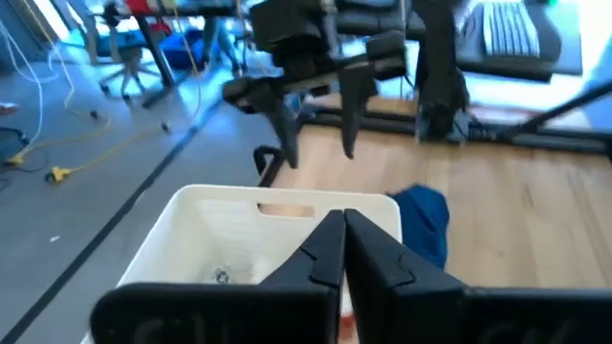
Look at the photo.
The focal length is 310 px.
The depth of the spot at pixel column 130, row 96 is 2.94 m.
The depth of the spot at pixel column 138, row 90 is 3.02 m.
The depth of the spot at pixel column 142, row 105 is 2.78 m.
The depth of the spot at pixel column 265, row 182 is 0.71 m.
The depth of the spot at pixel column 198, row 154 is 2.23 m.
